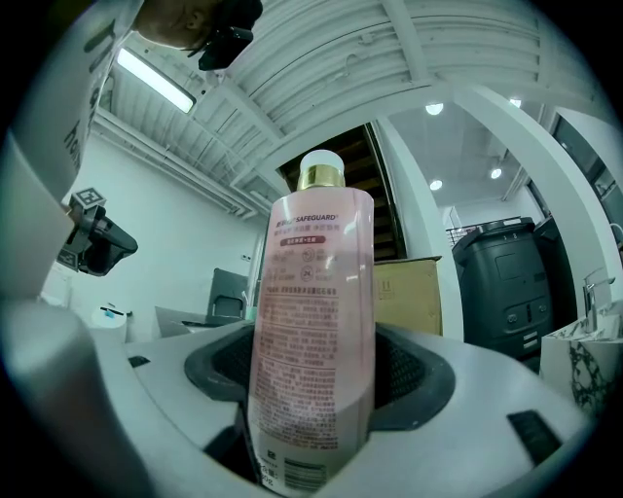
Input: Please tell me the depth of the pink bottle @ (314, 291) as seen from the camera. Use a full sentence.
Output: From the viewpoint of this photo, the pink bottle @ (314, 291) is 0.07 m away.
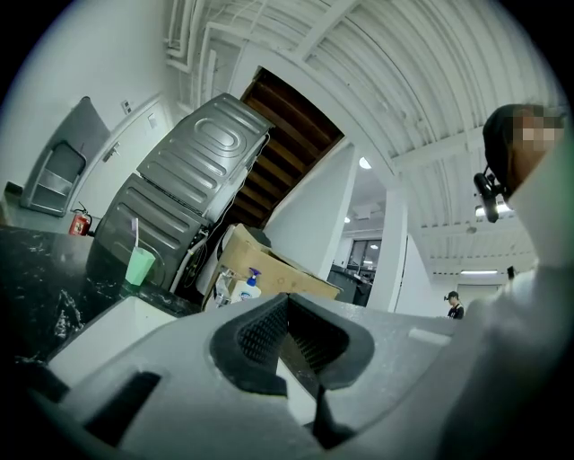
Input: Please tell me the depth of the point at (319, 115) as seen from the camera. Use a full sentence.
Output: From the viewpoint of this photo, the point at (319, 115) is 1.40 m away.
